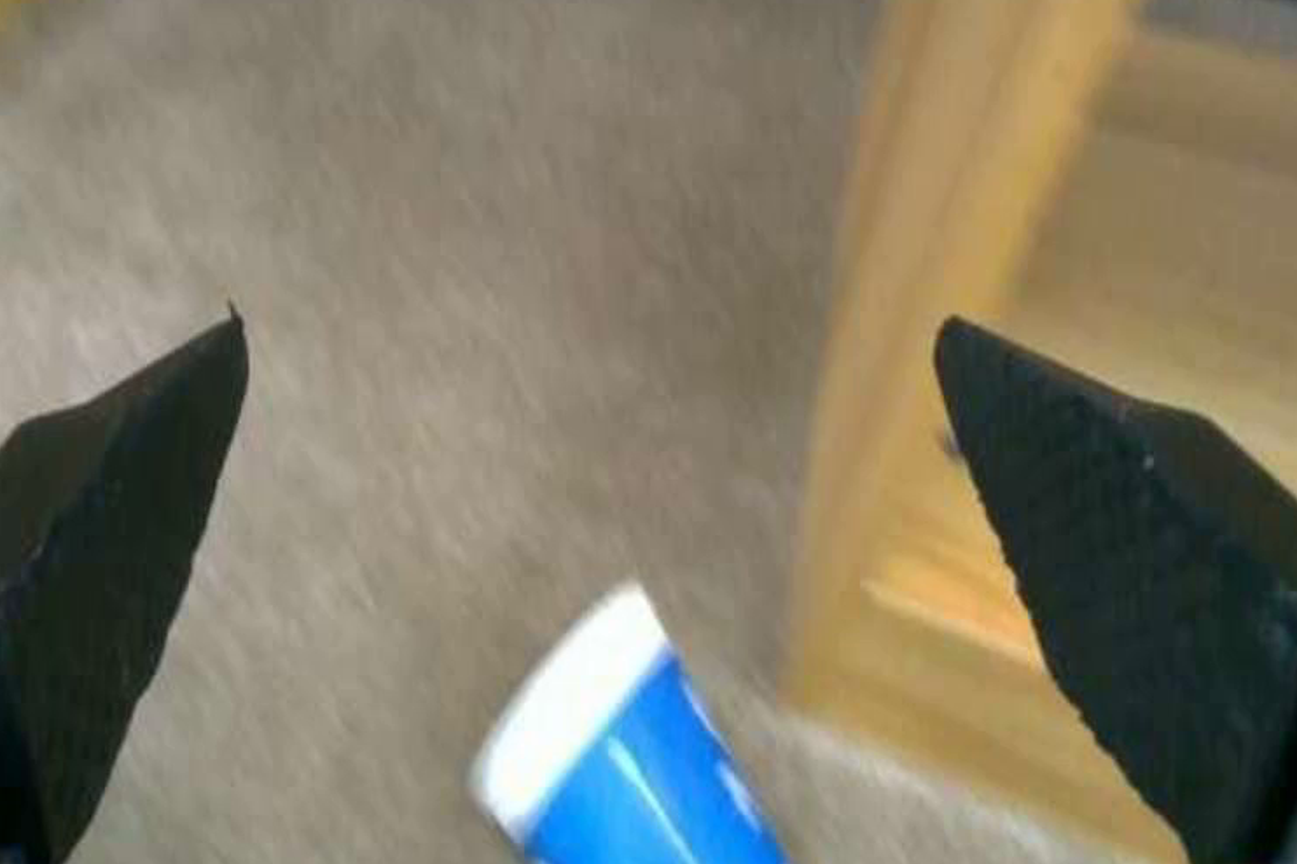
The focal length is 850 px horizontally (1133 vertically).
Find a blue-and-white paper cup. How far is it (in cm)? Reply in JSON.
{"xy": [603, 770], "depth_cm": 31.7}
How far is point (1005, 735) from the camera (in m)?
0.35
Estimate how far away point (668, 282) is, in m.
0.54
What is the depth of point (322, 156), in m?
0.60
